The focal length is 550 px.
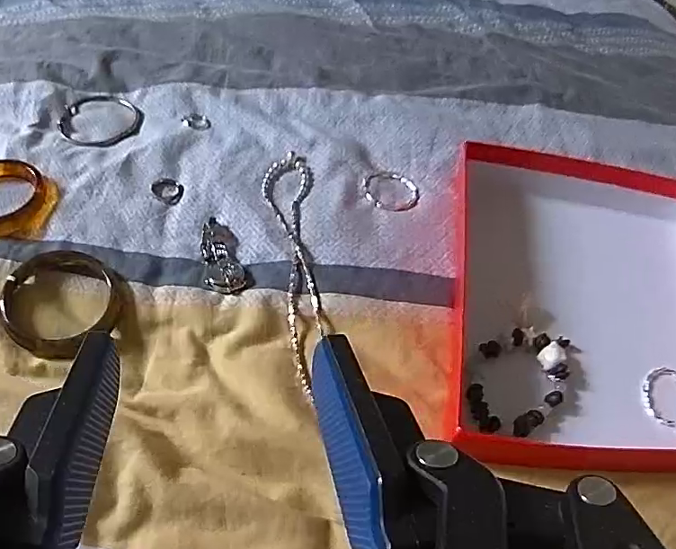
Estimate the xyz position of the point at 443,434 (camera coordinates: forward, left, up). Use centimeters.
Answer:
(27.8, -5.7, -8.3)

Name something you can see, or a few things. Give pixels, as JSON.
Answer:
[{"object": "silver chain", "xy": [298, 259]}, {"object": "thin silver bangle", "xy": [101, 120]}, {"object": "beaded ring bracelet", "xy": [390, 191]}, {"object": "amber bangle", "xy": [6, 200]}, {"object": "brown bangle", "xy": [63, 304]}, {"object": "dark bead bracelet", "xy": [526, 377]}]

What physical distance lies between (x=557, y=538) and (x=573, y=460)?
20.9 cm

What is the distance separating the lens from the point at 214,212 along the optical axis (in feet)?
1.19

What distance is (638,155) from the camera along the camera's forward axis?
1.407 feet

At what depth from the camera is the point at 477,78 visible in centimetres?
47.7

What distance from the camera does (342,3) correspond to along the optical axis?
22.50 inches

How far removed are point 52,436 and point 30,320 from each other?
25.5 centimetres

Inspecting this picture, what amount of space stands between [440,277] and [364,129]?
0.474 ft

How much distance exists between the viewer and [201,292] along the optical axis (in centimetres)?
32.2

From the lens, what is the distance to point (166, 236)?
346mm

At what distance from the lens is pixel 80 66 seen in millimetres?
450

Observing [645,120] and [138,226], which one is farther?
[645,120]

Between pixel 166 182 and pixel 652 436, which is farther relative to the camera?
pixel 166 182

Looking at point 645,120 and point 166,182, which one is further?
point 645,120

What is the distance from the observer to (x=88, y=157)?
38.2 cm

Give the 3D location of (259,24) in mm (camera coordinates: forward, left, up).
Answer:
(524, 74, 255)

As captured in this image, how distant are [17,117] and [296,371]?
331mm
